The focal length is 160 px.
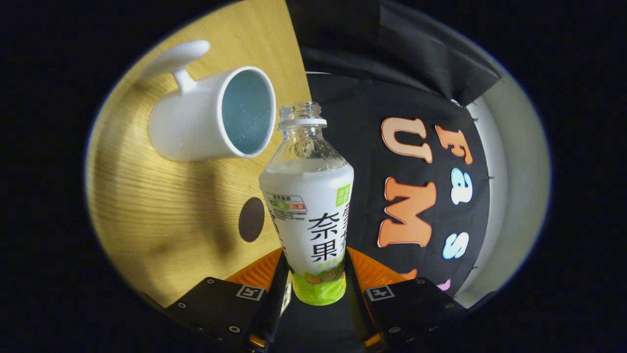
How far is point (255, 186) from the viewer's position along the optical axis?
284mm

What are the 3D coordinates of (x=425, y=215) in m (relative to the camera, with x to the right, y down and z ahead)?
(0.494, 0.173, 0.604)

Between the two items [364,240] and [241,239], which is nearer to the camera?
[241,239]

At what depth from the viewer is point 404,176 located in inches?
25.47

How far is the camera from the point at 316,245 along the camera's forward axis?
0.090 m

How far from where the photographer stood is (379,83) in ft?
2.527

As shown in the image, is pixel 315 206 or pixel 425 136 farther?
pixel 425 136

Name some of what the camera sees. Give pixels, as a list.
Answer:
- clear uncapped plastic bottle (308,206)
- white ceramic cup (210,117)

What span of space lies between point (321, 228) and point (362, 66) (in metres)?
1.006

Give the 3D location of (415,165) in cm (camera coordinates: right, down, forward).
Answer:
(45.9, -9.0, 65.7)

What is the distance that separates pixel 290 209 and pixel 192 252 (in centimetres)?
17.6

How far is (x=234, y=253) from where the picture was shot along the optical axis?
0.217m

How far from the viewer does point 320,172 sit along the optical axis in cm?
7.6

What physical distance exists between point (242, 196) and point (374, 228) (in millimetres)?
544

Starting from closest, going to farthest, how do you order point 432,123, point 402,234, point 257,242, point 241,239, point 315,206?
point 315,206 < point 241,239 < point 257,242 < point 402,234 < point 432,123

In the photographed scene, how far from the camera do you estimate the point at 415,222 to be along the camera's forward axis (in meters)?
0.599

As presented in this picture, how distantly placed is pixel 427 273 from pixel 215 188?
944 millimetres

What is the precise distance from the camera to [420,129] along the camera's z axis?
703 millimetres
